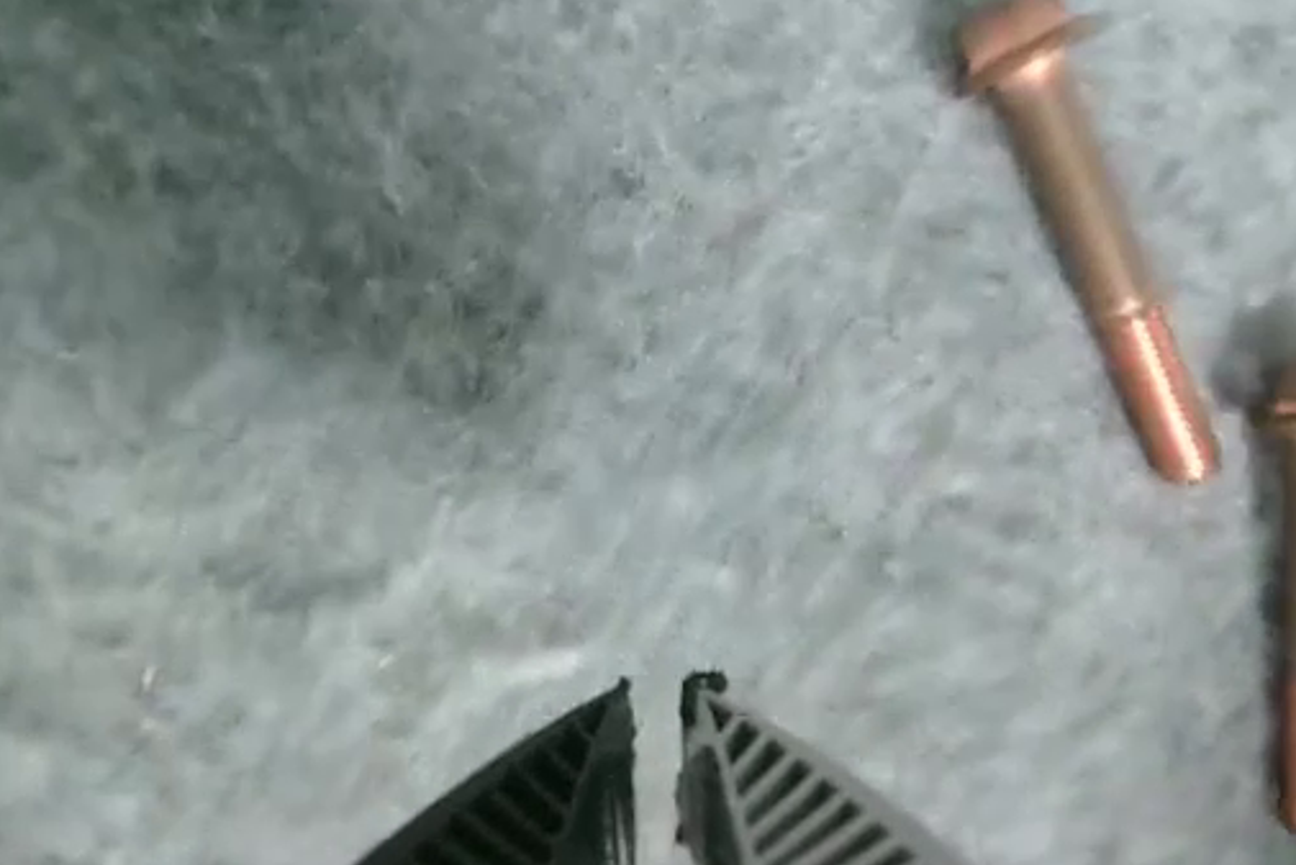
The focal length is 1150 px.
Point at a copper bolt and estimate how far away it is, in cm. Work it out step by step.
Location: (1017, 39)
Endpoints: (1011, 1), (1156, 467)
Size in the image = √((1156 - 1011)² + (467 - 1)²) = 488 px
True size ≈ 7.1 cm
Distance from the camera = focal length × true size / size in the image = 1150 × 7.1 / 488 = 16.7 cm
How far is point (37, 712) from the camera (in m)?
0.158
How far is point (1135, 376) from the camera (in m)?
0.173
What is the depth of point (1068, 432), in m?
0.177
